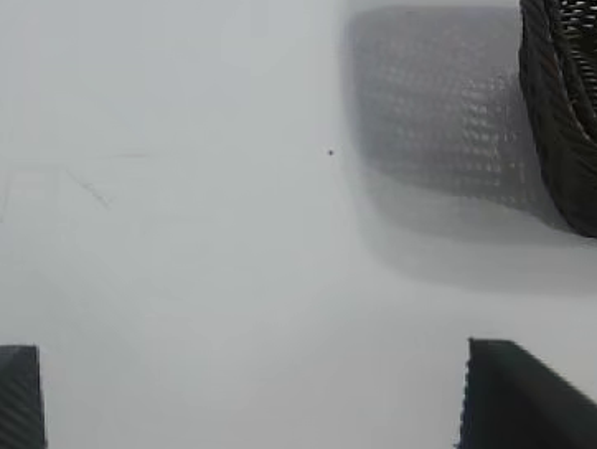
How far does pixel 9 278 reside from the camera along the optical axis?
40.4 cm

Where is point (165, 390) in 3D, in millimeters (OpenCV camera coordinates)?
(-58, 73, 374)

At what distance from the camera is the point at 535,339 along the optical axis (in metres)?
0.402

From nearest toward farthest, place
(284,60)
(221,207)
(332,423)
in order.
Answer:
(332,423), (221,207), (284,60)

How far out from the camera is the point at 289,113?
48.3cm

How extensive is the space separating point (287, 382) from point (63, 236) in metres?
0.135

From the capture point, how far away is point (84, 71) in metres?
0.495

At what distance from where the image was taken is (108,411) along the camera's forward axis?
1.201 ft

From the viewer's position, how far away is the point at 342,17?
537 millimetres

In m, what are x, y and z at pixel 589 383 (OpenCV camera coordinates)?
(0.129, 0.071, 0.390)

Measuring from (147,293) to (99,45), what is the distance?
0.183 m

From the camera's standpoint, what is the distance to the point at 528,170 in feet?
1.529

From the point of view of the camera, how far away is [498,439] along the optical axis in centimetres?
11.2

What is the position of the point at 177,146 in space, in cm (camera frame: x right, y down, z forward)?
(-6.7, -4.3, 46.3)

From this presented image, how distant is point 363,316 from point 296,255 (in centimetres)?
4.6

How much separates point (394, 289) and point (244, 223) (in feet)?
0.271

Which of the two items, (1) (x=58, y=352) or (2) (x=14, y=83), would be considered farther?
(2) (x=14, y=83)

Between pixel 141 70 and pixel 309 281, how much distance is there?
176 millimetres

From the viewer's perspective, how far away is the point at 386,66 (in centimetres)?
51.2

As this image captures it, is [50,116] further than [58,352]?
Yes

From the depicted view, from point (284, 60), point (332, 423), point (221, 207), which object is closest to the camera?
point (332, 423)

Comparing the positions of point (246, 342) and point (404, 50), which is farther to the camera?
point (404, 50)

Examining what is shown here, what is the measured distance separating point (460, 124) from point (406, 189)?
60mm
